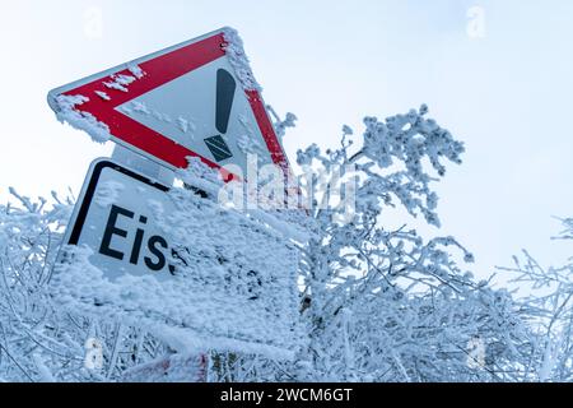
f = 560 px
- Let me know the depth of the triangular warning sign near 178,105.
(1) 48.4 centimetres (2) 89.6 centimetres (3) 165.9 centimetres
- (3)
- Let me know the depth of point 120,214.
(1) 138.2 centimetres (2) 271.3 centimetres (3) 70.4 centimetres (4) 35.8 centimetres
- (1)
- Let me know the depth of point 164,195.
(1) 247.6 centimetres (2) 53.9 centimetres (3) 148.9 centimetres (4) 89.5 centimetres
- (3)
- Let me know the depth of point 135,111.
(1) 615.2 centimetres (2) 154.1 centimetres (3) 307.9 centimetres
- (2)
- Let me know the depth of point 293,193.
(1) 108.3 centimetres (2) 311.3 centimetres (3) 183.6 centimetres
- (3)
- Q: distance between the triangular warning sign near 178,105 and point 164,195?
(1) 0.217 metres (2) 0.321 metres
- (2)
